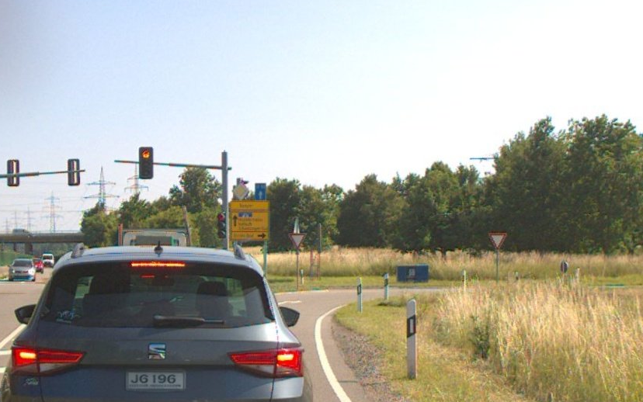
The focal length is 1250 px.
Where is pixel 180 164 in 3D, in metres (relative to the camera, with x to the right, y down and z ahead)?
(-6.48, -1.59, 57.49)

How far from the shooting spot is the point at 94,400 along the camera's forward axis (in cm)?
649

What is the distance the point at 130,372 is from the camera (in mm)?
6527

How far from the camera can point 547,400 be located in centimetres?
1570

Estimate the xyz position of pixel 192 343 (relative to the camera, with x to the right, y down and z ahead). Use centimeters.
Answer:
(-68, 72, 659)

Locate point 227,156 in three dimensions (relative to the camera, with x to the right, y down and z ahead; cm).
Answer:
(-437, -196, 5795)

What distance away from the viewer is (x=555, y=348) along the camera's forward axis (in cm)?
1689

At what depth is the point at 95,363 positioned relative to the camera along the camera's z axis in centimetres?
651

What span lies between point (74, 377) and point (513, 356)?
12709mm

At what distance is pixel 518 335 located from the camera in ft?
62.3

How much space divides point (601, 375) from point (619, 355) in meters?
0.55

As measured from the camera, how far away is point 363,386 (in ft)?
52.7

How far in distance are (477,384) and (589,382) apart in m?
2.00

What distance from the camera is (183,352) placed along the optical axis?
658cm

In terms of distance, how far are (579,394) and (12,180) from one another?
55.7 meters

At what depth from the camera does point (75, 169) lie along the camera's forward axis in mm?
67636
